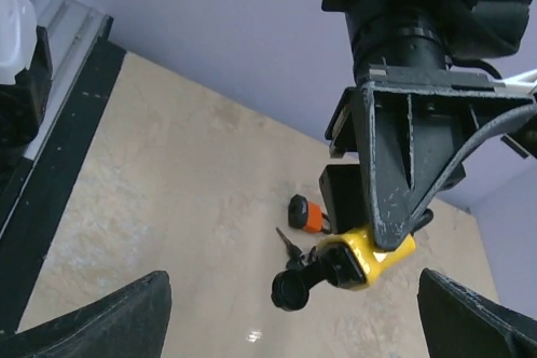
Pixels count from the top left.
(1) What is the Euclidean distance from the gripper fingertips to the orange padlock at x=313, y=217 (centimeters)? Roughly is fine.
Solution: The orange padlock at x=313, y=217 is 42 cm away.
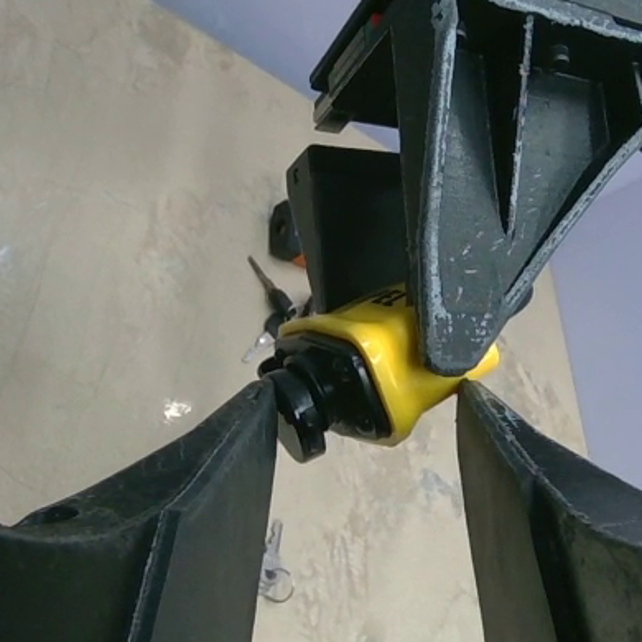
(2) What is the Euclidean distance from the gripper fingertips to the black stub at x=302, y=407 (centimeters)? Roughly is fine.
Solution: The black stub at x=302, y=407 is 2 cm away.
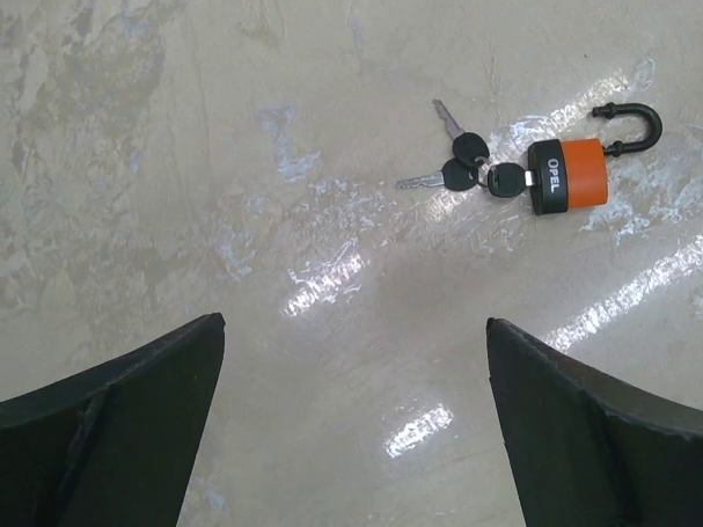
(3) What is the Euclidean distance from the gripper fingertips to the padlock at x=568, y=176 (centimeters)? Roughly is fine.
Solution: The padlock at x=568, y=176 is 19 cm away.
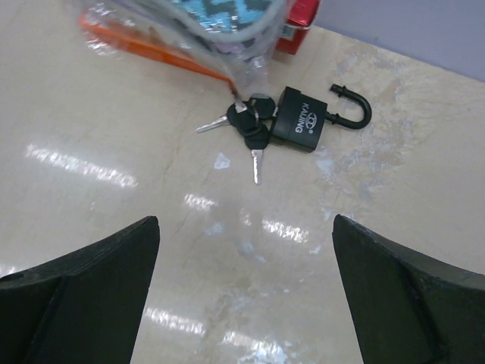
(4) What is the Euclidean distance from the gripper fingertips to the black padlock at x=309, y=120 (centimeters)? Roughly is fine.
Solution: The black padlock at x=309, y=120 is 18 cm away.
